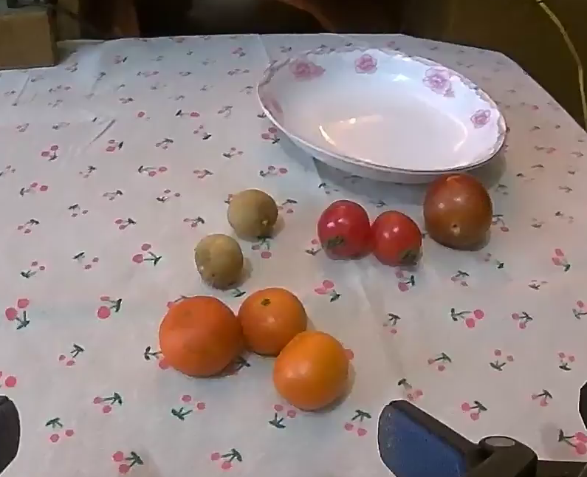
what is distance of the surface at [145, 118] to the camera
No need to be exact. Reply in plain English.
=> Close to 40 centimetres.
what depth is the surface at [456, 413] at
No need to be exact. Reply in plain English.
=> That's 24 centimetres.
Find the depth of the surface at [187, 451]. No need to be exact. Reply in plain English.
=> Its depth is about 21 centimetres.
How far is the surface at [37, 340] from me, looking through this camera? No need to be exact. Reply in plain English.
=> It's 24 centimetres away.
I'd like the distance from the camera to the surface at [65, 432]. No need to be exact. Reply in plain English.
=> Around 20 centimetres.
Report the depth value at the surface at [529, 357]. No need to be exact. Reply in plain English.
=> Maybe 26 centimetres.
